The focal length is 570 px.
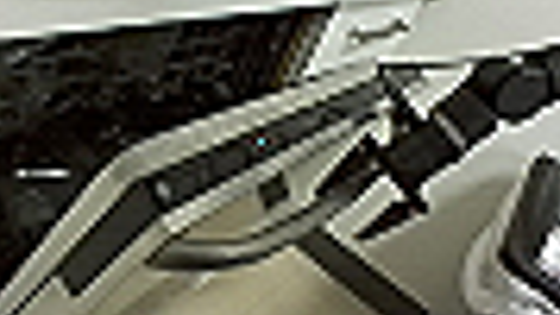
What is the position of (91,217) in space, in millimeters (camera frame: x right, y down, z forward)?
(-156, 49, 465)

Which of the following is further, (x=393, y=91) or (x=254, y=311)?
(x=254, y=311)

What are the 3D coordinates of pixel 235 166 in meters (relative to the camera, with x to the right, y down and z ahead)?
(-0.039, 0.008, 0.494)

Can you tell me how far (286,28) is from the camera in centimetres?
88.1

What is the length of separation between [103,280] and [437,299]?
1261 mm

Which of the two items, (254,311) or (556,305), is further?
(254,311)

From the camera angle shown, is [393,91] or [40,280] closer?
[40,280]

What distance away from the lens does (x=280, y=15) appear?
2.841 ft

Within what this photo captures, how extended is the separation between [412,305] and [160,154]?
51.87 inches

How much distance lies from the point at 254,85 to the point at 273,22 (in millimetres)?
125

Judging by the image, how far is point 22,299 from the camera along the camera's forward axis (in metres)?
0.56

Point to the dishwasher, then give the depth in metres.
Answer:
[185,173], 0.452 metres

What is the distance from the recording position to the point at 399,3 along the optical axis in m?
1.09

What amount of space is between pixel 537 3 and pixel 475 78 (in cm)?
74.4

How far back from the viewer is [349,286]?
1700 mm

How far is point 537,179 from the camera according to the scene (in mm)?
1116

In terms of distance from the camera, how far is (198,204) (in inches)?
18.21

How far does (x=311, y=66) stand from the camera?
0.93 meters
